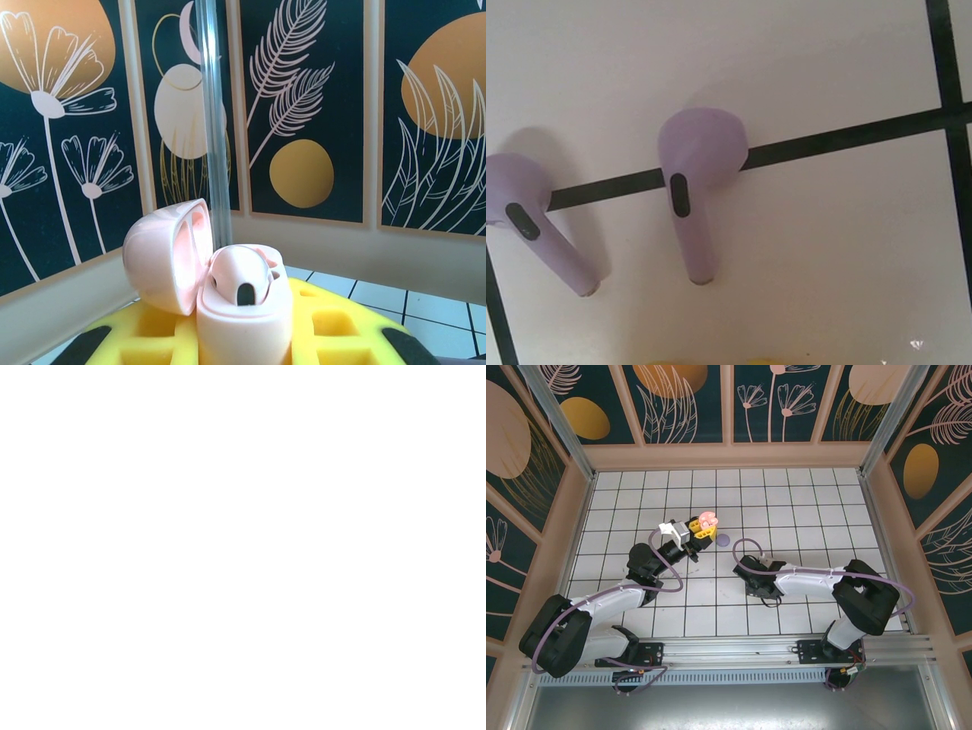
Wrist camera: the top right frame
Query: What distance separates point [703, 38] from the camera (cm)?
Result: Around 8.8 cm
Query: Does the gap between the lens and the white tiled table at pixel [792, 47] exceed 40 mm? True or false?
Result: True
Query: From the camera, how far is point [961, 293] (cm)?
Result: Around 8.8 cm
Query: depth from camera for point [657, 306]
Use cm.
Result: Around 9.1 cm
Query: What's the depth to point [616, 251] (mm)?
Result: Around 91 mm
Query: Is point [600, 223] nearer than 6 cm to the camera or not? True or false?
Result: False
